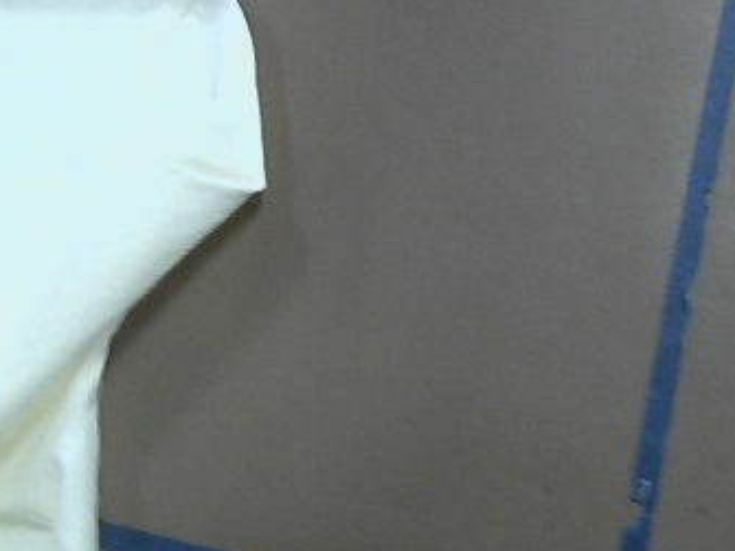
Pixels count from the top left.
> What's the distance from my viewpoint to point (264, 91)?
40 cm
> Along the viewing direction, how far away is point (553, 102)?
39 cm
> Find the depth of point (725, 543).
33 cm
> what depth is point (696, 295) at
36 cm
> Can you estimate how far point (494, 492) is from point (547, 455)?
2 cm
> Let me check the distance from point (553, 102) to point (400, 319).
10 cm
